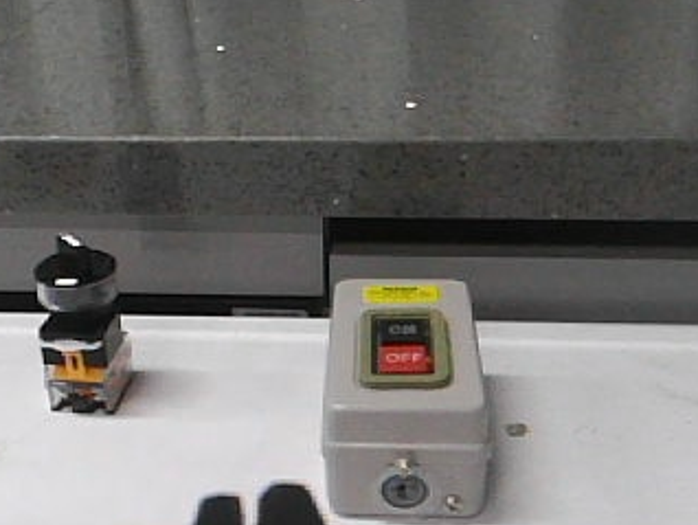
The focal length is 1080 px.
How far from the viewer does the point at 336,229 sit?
52.6cm

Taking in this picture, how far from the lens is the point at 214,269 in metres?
0.537

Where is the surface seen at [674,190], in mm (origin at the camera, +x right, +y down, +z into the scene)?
(141, -31, 489)

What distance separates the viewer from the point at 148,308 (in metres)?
0.547

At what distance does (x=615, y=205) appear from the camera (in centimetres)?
49.4

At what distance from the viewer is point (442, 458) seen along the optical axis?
14.98 inches

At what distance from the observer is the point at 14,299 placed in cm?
54.9

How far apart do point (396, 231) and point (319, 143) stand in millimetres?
63

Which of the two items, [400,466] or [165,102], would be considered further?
[165,102]

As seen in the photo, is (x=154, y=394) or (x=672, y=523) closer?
(x=672, y=523)

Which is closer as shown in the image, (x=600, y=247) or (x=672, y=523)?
(x=672, y=523)

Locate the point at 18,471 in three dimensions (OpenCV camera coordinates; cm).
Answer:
(-13.2, 8.4, 42.4)

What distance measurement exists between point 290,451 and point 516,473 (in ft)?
0.291

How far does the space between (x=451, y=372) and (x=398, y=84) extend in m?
0.218

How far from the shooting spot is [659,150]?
482 millimetres

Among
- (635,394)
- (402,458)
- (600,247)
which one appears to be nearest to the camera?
(402,458)

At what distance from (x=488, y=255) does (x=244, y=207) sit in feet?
0.388

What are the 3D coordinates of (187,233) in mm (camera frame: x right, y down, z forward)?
(-79, -14, 527)

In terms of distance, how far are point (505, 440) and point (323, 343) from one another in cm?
10.8

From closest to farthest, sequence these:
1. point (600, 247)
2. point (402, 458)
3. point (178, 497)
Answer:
point (402, 458)
point (178, 497)
point (600, 247)

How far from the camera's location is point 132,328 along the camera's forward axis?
52.7 cm

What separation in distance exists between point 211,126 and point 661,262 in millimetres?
219

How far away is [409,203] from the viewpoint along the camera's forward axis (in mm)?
499
